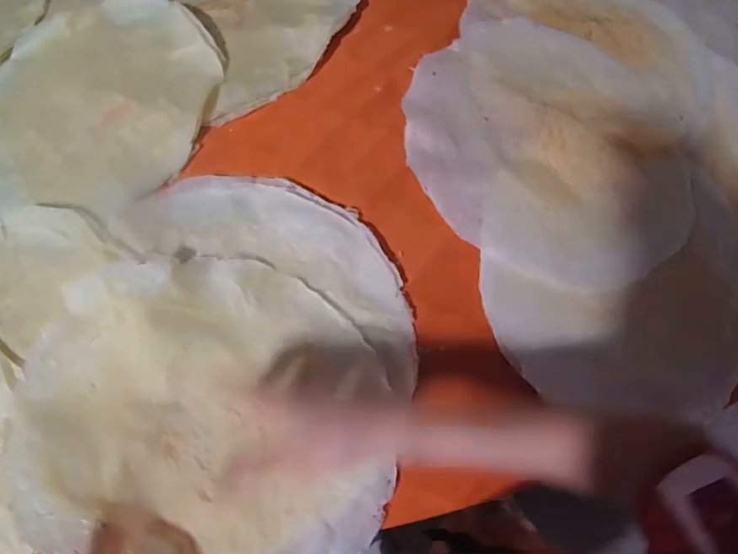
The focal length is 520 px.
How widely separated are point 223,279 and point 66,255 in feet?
0.602

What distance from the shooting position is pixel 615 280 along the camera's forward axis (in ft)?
1.668

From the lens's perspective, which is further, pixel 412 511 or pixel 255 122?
pixel 255 122

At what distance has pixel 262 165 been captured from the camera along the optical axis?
1.775 feet

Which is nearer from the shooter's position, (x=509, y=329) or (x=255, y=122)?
(x=509, y=329)

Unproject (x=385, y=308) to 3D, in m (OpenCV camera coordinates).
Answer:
(0.016, 0.030, 0.485)

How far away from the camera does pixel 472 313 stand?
49.3 centimetres

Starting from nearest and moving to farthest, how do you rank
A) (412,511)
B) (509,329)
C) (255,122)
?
(412,511)
(509,329)
(255,122)

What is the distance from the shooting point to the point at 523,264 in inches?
20.01

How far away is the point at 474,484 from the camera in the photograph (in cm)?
45.3

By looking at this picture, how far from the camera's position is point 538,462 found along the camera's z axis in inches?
11.78

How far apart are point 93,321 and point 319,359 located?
223mm

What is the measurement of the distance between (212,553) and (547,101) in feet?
1.981

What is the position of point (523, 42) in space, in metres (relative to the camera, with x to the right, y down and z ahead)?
(0.202, -0.302, 0.604)

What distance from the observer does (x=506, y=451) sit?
0.304 m

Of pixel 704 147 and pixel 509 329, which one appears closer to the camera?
pixel 509 329

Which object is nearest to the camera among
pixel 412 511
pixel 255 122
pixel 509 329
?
pixel 412 511

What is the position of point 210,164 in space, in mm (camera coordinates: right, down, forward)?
(-172, -124, 540)

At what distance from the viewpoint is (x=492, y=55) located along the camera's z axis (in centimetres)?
59.4

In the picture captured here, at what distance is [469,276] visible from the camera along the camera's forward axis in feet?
1.652

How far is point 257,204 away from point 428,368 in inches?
9.24

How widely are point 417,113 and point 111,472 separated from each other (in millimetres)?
484

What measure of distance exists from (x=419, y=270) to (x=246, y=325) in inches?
6.77
